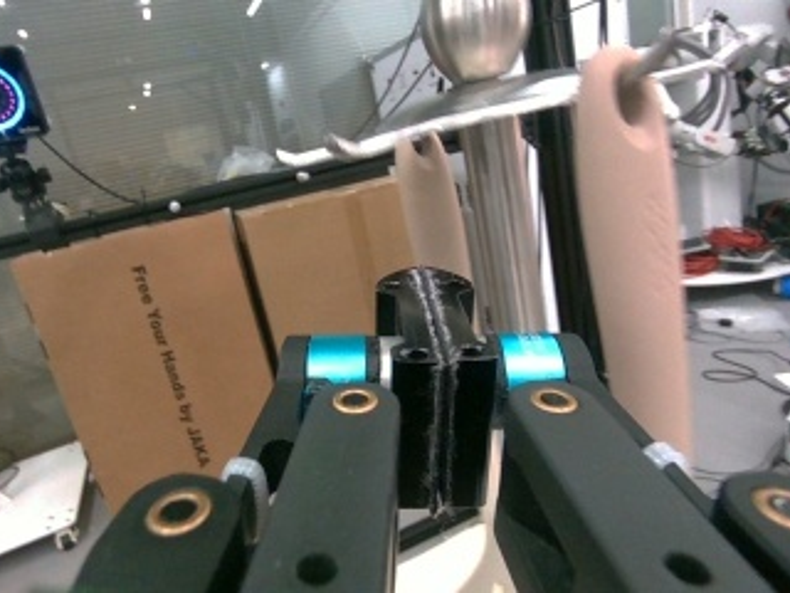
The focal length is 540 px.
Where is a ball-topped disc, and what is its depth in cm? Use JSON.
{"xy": [475, 30], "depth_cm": 15.4}
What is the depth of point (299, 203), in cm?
177.6
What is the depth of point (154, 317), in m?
1.670
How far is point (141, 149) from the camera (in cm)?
237.7
